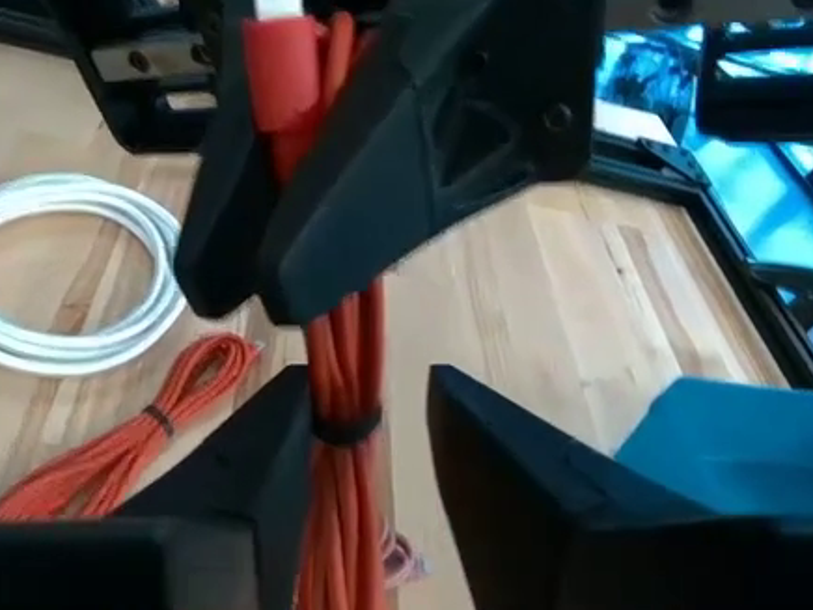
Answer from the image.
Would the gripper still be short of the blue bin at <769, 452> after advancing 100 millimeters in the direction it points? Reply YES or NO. YES
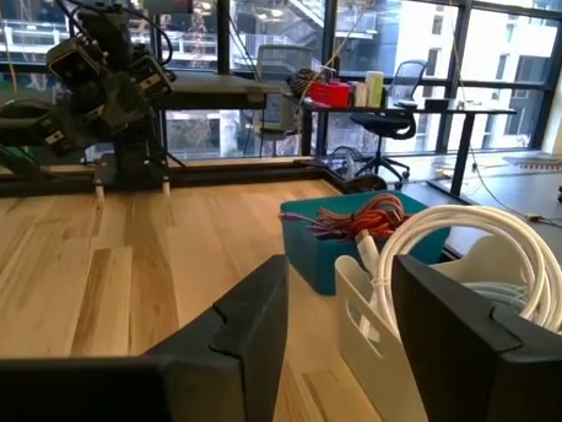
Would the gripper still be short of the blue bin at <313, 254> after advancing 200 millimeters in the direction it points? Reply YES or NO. YES
